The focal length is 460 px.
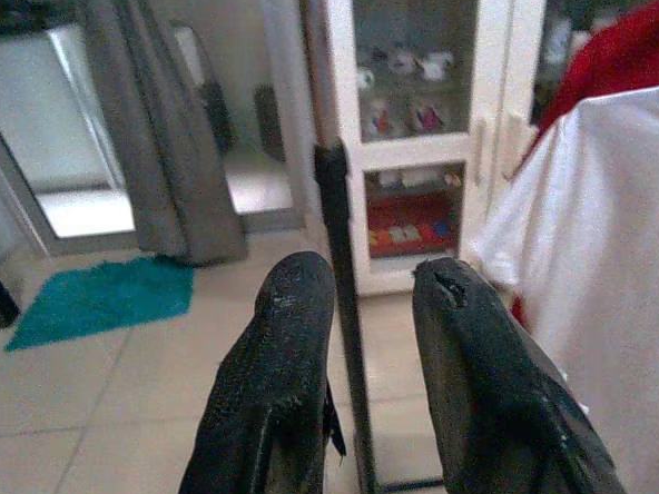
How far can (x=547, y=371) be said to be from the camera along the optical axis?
6.2 centimetres

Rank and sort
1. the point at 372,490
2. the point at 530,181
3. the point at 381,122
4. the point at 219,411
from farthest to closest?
1. the point at 381,122
2. the point at 372,490
3. the point at 530,181
4. the point at 219,411

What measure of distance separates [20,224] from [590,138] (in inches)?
62.95

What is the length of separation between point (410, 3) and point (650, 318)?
797 mm

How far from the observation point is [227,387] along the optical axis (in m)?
0.064

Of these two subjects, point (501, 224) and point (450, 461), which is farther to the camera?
point (501, 224)

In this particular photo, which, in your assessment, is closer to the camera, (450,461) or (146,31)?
(450,461)

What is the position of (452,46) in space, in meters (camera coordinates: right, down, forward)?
(0.266, -0.433, 0.954)

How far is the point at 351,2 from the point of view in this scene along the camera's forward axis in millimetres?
803

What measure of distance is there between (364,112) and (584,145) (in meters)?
0.736

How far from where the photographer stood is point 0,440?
3.289ft

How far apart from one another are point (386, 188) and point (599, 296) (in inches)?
28.62

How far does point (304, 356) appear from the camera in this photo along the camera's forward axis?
0.218ft

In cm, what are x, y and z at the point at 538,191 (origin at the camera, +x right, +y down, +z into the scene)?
(18.7, -4.9, 39.6)

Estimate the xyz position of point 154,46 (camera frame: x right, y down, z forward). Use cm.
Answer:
(-39.8, -45.8, 102.2)

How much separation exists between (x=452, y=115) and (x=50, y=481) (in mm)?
1146

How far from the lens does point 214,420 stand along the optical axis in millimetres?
61

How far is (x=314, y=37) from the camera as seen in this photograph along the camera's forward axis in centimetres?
31.5

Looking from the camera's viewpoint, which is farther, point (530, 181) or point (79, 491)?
point (79, 491)

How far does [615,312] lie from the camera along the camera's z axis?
36.4 centimetres

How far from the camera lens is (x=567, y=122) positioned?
0.364 metres

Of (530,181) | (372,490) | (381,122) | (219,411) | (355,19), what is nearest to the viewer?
(219,411)

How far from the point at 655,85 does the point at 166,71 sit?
970 millimetres
